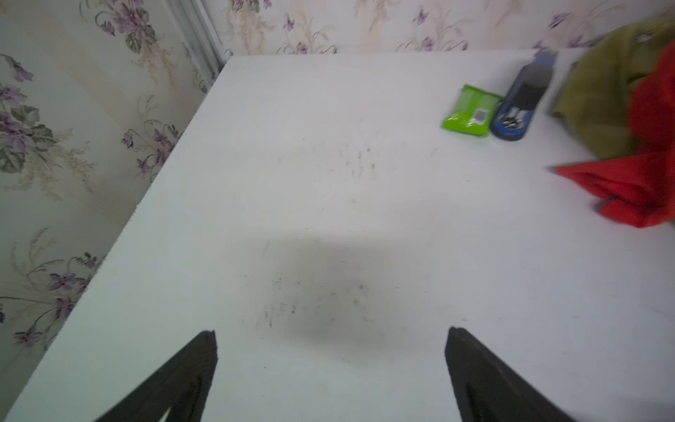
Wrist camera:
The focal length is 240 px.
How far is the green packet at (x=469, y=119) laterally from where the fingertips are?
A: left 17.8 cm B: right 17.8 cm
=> B: right 17.8 cm
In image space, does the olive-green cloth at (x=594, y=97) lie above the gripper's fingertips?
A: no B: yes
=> B: yes
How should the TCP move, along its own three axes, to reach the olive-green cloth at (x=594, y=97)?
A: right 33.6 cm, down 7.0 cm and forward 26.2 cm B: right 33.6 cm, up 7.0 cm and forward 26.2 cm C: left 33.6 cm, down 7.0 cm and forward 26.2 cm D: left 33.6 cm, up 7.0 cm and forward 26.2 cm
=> B: right 33.6 cm, up 7.0 cm and forward 26.2 cm
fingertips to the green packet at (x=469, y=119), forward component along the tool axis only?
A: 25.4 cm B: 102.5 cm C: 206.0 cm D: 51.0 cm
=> A: 25.4 cm
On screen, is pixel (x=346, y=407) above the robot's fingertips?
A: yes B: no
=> B: no
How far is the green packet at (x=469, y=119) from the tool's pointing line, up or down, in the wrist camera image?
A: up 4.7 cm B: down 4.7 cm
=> A: up 4.7 cm
